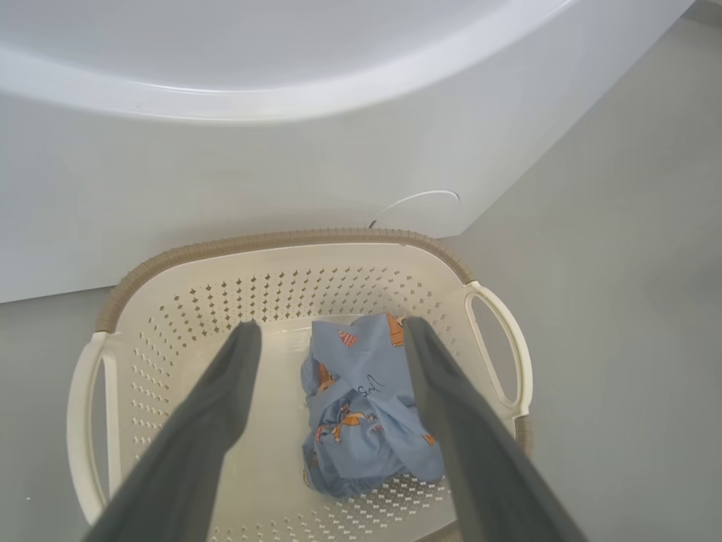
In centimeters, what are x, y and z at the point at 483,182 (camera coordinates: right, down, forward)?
(12.4, -9.0, 37.4)

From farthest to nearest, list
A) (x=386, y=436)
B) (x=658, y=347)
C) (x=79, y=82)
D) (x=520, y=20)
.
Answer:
(x=658, y=347), (x=386, y=436), (x=520, y=20), (x=79, y=82)

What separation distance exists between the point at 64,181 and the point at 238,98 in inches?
4.42

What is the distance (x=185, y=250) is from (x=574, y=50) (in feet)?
0.960

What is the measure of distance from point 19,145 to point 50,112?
0.028m

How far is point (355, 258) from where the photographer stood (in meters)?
0.315

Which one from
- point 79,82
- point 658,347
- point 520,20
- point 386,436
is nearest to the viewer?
point 79,82

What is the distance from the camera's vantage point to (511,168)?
36.6 centimetres

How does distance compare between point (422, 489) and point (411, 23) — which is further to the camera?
point (422, 489)

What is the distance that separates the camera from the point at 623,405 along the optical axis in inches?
17.42

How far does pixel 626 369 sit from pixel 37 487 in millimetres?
617

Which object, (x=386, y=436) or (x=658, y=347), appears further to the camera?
(x=658, y=347)

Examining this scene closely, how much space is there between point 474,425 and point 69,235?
0.289m

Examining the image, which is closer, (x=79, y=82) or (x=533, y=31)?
(x=79, y=82)

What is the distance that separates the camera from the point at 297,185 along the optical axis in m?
0.277

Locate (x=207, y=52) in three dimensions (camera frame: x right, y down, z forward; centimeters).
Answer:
(-7.8, -11.2, 17.8)

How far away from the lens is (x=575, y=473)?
0.389 m

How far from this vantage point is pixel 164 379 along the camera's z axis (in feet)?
0.940

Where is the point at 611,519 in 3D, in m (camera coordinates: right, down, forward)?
(0.253, 0.251, 0.375)

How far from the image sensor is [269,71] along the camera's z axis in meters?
0.199

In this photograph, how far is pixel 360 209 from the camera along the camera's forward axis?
340 mm

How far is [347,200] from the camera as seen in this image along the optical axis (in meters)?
0.320

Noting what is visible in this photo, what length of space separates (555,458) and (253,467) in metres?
0.307
